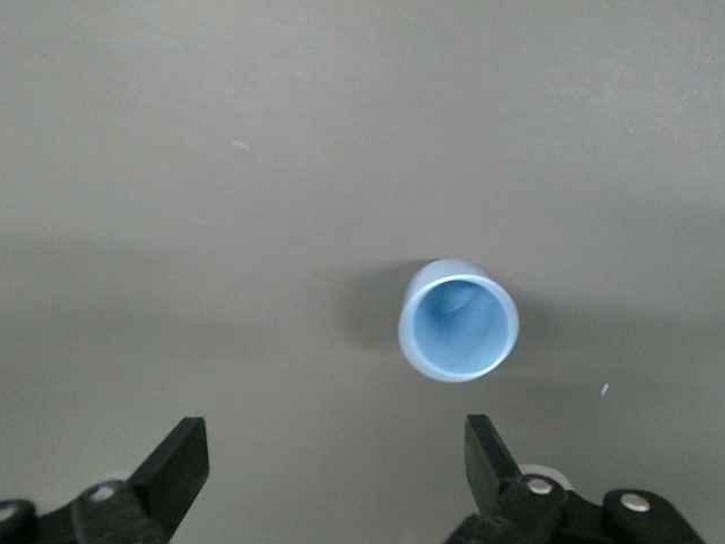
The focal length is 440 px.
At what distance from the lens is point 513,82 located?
0.36 m

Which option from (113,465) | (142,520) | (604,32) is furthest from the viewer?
(113,465)

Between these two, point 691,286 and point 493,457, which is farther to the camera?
point 691,286

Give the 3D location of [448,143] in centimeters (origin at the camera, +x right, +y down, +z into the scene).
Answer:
(7.2, -10.9, 37.3)

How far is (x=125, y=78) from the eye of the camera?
37.8 cm

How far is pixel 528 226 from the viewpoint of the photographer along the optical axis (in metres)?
0.39

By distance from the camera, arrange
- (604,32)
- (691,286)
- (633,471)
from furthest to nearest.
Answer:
(633,471) > (691,286) > (604,32)

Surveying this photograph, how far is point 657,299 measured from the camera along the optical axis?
0.39 meters

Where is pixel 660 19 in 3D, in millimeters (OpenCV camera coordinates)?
(229, -194, 339)

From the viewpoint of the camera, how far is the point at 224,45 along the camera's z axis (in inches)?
14.41

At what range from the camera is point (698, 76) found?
1.135ft

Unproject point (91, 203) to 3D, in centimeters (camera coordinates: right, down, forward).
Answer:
(-25.0, -6.3, 40.8)

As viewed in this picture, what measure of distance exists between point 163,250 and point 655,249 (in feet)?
1.45

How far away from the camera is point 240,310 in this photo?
0.42 m

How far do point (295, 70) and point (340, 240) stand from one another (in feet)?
0.48

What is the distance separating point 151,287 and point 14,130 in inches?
7.11

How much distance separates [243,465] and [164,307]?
19.0 cm

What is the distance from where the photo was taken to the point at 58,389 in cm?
46.2

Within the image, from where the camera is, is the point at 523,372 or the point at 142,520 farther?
the point at 523,372

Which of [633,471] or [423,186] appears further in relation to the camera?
[633,471]

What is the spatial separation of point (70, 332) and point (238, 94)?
0.29 m

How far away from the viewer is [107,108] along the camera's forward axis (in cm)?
38.5

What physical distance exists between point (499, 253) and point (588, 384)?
0.518ft
